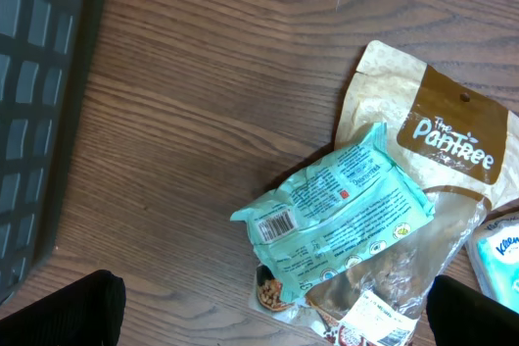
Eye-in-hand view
Distance from the end of the fingers to the teal packet @ 348,205, please. Tell me briefly.
Looks like 13.1 centimetres.
Distance from the end of the fingers to the brown PanTree pouch @ 463,146, please. Tell me briefly.
Looks like 17.6 centimetres.
